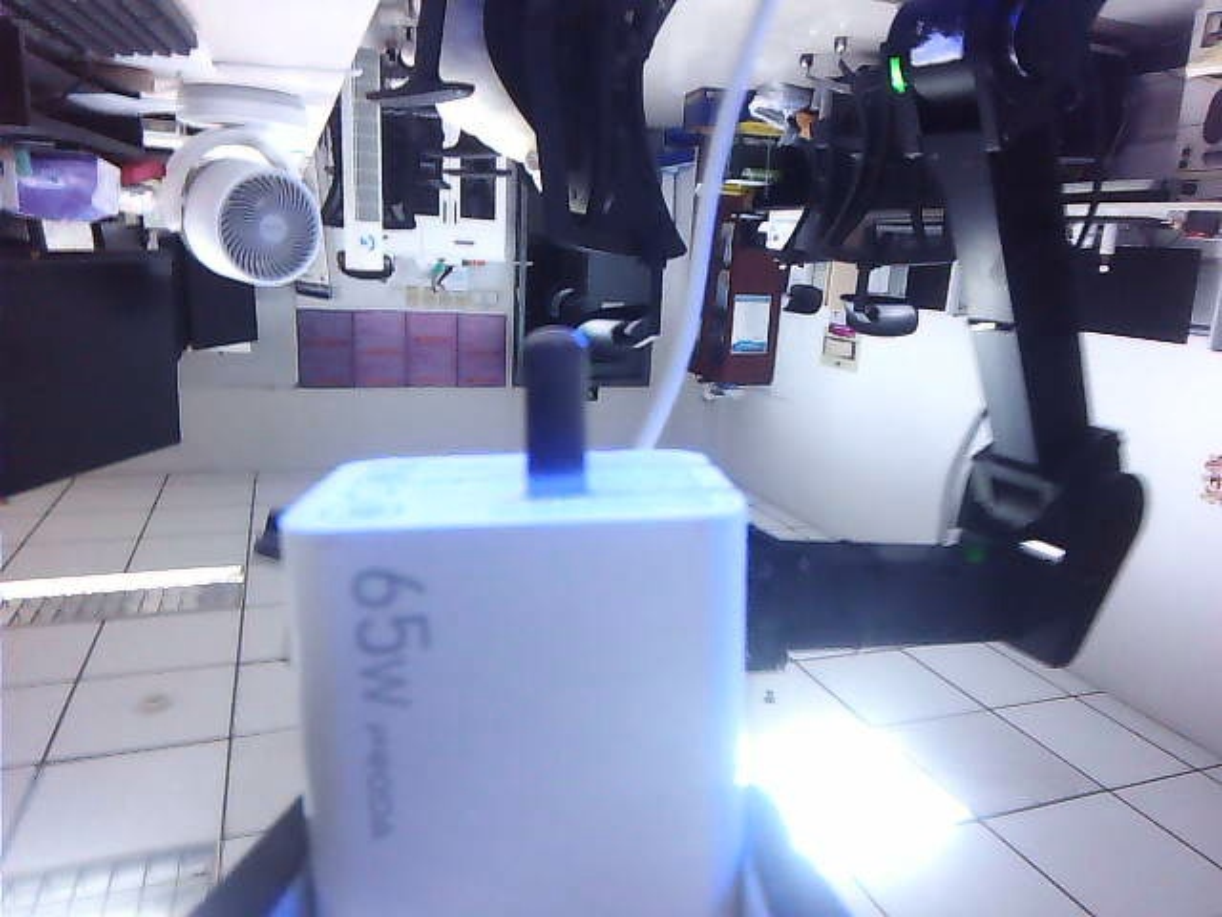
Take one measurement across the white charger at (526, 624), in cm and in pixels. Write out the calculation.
True size: about 4.1 cm
Edge pixels: (294, 624), (745, 624)
Size in the image = 745 - 294 = 451 px
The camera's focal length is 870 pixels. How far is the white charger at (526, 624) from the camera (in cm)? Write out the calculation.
Depth = focal length * true size / size in the image = 870 * 4.1 / 451 = 7.9 cm
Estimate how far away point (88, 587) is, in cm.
401.3
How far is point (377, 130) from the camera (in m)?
3.553
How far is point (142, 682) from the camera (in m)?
3.380
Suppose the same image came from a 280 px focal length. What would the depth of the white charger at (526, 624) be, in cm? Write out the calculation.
Depth = focal length * true size / size in the image = 280 * 4.1 / 451 = 2.5 cm
